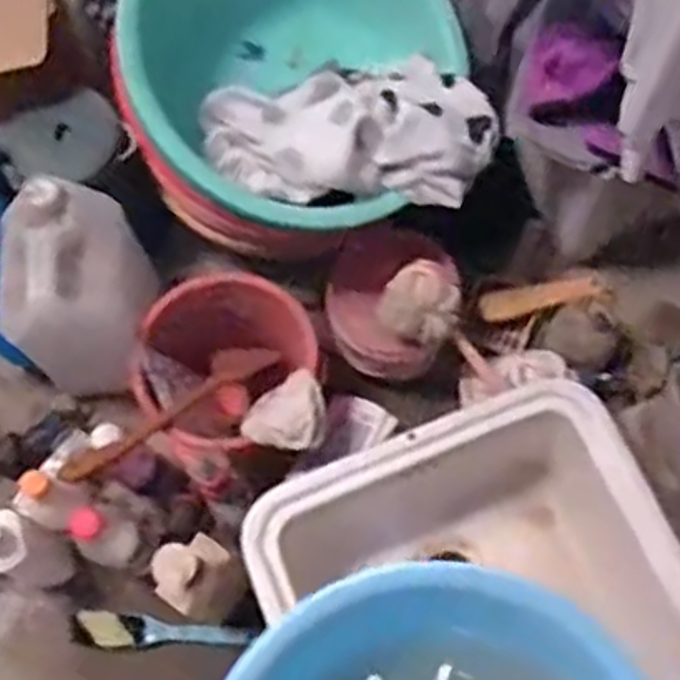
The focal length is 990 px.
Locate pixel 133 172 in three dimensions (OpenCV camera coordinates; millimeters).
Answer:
(-249, -201, 1233)

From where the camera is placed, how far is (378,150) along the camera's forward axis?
103.5 centimetres

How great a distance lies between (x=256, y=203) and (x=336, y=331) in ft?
0.722

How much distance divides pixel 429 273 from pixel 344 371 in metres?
0.194

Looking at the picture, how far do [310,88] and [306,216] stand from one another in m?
0.150

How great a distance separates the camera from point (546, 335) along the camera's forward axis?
1.256 meters

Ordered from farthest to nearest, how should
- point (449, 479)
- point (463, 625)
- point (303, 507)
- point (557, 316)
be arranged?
1. point (557, 316)
2. point (449, 479)
3. point (303, 507)
4. point (463, 625)

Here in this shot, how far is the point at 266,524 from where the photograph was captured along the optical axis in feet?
3.203

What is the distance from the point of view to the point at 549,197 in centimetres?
130.6

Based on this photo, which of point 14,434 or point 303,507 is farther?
point 14,434

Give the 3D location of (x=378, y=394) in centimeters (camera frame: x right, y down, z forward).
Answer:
(4.8, 6.9, 121.9)

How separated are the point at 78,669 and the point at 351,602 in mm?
803

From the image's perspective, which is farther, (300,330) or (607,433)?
(300,330)

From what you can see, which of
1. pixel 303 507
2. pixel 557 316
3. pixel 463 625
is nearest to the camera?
pixel 463 625

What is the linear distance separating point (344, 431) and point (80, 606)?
384mm

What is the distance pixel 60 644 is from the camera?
3.920 feet

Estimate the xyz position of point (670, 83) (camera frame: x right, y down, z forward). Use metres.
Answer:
(0.235, -0.181, 0.710)

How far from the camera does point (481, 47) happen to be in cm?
117.3

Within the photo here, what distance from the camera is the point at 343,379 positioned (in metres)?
1.211

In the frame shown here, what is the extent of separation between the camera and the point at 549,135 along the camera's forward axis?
44.38 inches

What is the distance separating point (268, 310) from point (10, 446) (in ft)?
1.216

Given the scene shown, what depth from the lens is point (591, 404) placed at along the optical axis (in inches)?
40.51

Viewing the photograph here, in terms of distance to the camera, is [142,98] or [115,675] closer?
[142,98]
